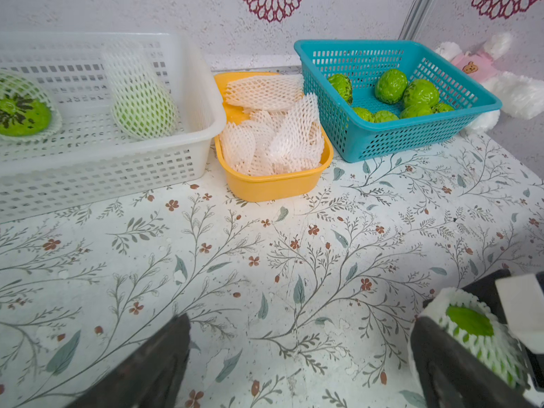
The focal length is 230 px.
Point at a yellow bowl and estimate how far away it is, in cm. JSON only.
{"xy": [253, 188], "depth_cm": 30.6}
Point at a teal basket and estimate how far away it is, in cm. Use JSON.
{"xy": [361, 60], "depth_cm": 53.8}
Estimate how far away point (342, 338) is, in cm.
25.9
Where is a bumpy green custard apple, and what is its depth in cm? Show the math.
Location: (391, 84)
Edge pixels: (378, 80), (403, 92)
Size in the image = √((403 - 378)² + (92 - 80)²) = 28 px
True size ≈ 6.4 cm
Distance = focal length × true size / size in the image = 230 × 6.4 / 28 = 52.6 cm
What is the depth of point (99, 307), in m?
0.24
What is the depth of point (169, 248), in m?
0.28
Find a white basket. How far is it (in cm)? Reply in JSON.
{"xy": [41, 178], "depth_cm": 22.7}
